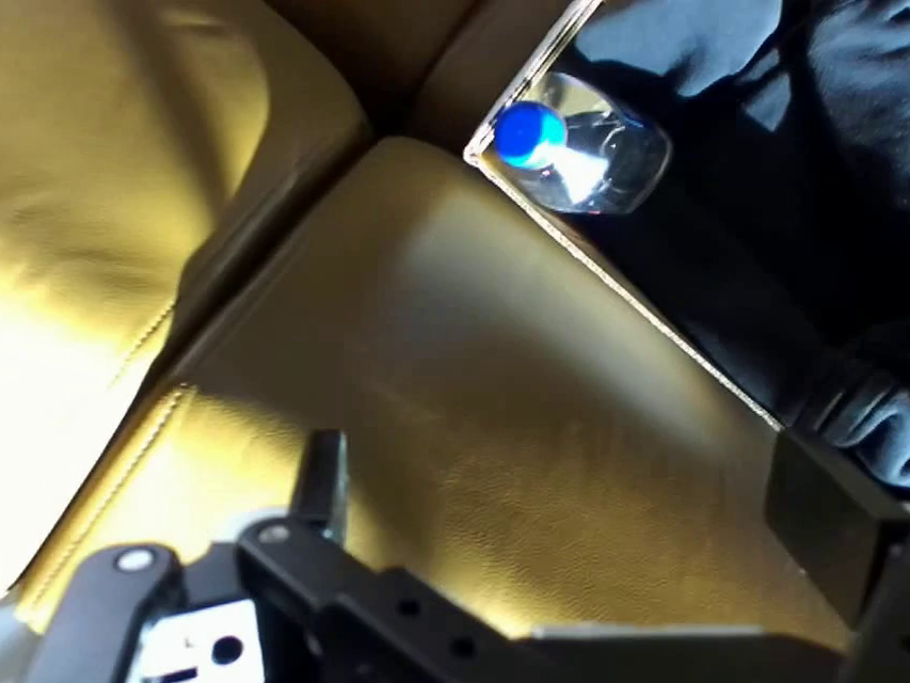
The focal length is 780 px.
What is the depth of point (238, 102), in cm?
40.1
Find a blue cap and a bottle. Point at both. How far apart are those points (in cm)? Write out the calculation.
Blue cap: at (532, 131), depth ≈ 38.5 cm
Bottle: at (585, 153), depth ≈ 41.8 cm
Gap across the image ≈ 3.3 cm
Depth gap = 41.8 − 38.5 = 3.3 cm
Total distance = √(gap across the image² + depth gap²) = √(3.3² + 3.3²) = 4.7 cm
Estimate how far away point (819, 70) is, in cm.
42.9
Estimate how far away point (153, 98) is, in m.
0.358
